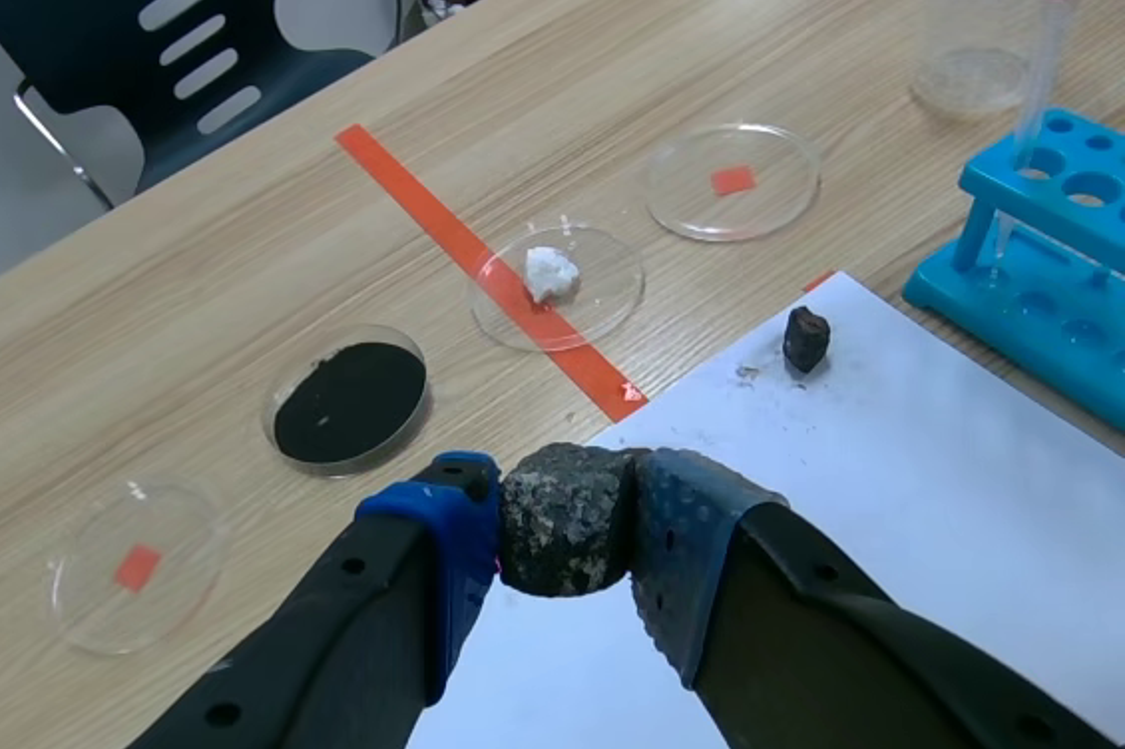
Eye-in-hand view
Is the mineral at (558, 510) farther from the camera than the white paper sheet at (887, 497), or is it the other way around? The white paper sheet, I'd say.
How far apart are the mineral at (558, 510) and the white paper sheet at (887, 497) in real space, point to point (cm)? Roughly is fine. roughly 23 centimetres
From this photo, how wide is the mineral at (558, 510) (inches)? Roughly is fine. Just about 1 inch.
